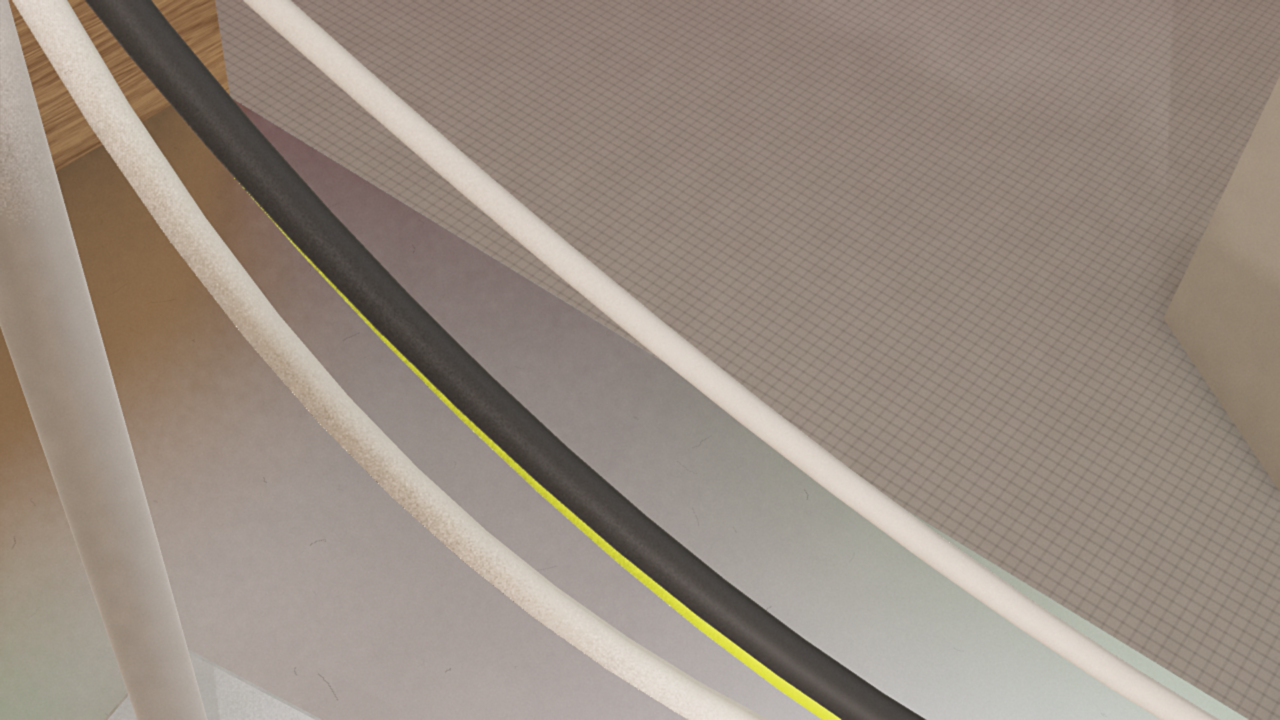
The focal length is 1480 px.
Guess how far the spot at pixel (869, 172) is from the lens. 78.0 inches
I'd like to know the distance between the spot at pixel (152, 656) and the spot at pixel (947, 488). 51.9 inches
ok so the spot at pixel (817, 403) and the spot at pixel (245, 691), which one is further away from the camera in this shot The spot at pixel (817, 403)
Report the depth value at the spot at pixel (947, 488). 63.8 inches
